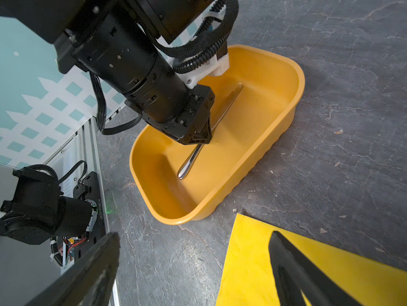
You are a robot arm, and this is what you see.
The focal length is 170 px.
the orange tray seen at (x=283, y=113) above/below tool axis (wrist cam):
Up by 0.034 metres.
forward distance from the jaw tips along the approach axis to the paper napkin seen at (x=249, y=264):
0.055 metres.
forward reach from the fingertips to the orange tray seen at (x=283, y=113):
0.115 metres.
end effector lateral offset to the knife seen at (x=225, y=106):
Right by 0.061 metres.
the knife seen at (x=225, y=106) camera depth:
0.303 metres.
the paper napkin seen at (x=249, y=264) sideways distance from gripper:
Right by 0.066 metres.
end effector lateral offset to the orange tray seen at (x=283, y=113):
Right by 0.099 metres.
